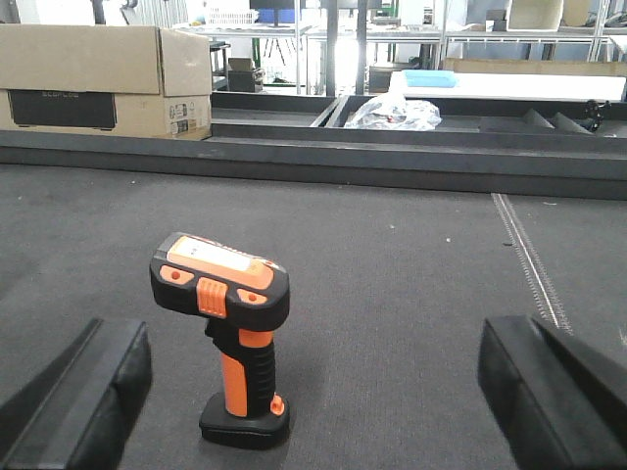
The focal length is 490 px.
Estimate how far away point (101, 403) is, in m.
0.086
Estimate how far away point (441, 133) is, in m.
1.119
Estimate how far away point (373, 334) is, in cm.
55.6
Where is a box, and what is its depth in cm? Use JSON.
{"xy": [96, 80], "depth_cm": 98.8}
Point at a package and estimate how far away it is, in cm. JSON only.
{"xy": [388, 112], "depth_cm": 155.0}
